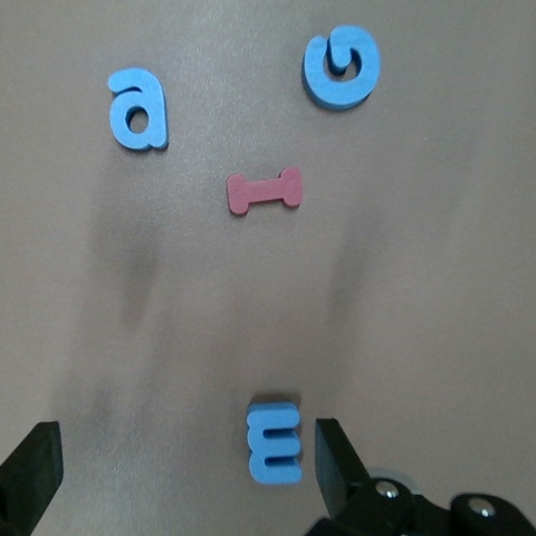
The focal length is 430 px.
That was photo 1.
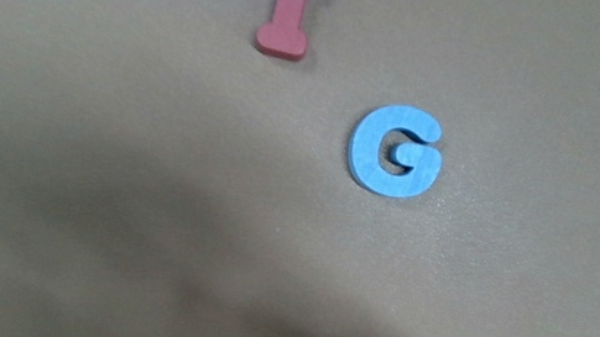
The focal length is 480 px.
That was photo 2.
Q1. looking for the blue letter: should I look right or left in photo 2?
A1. right

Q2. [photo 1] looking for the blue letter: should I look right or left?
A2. left

